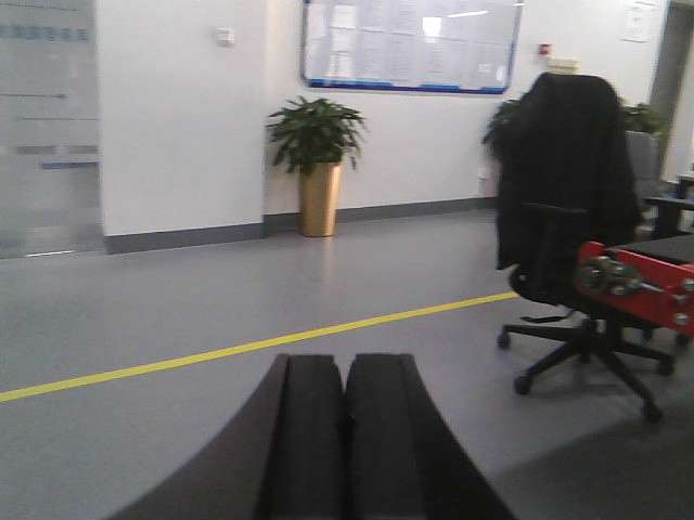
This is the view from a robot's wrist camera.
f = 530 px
- What distance separates the point at 146,156 from the camera? [m] Answer in a sentence.
- The camera is separated from the point at 146,156 by 3.10 m.
- how far away is the point at 151,43 from the camera in this shot
[m] Answer in a sentence.
- Seen from the camera, the point at 151,43 lies at a depth of 3.01 m.
- Find which of the point at 53,33 and the point at 31,314 lies farther from the camera. Answer in a sentence.
- Between the point at 53,33 and the point at 31,314, the greater distance from the camera belongs to the point at 53,33.
- What distance separates the point at 76,273 from the camera? [m] Answer in a sentence.
- Looking through the camera, the point at 76,273 is about 2.85 m away.
- What's the camera's distance to the point at 133,416? [m] Answer in a sentence.
- The range from the camera to the point at 133,416 is 1.68 m.
